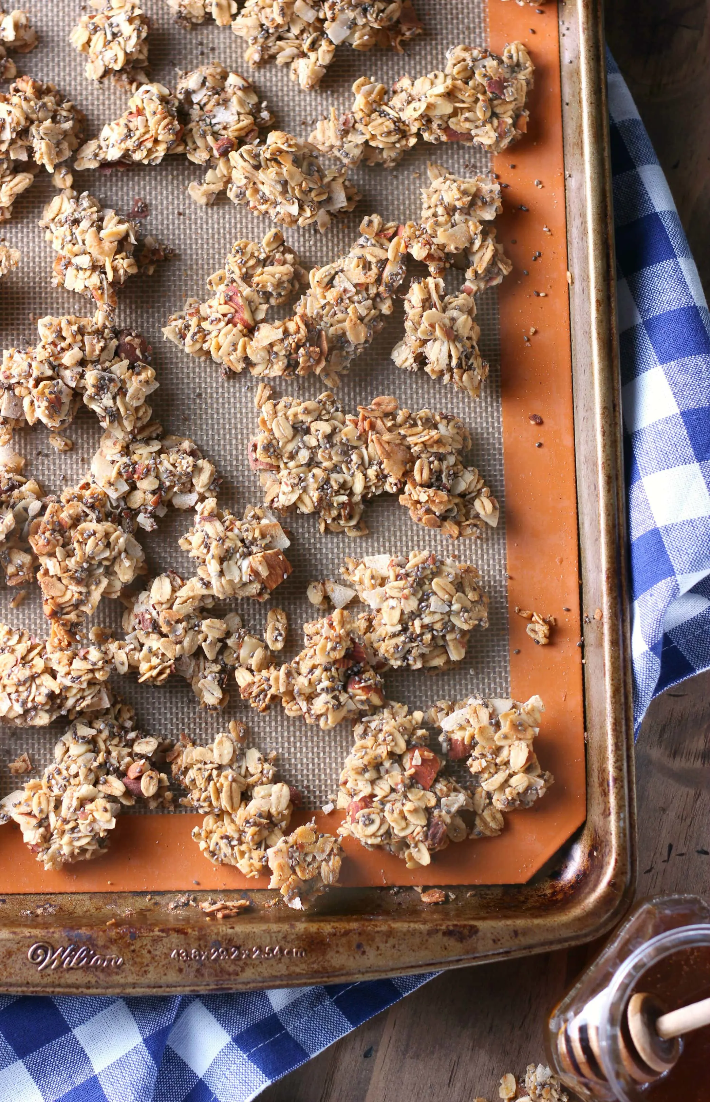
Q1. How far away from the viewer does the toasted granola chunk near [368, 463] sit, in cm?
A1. 49.4 centimeters

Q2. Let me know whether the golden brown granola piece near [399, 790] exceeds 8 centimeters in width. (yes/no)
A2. no

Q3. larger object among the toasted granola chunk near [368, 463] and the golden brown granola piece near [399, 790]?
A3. the toasted granola chunk

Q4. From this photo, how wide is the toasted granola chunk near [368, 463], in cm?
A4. 4.8 centimeters

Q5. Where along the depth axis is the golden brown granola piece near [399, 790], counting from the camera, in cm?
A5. 48.2 centimeters

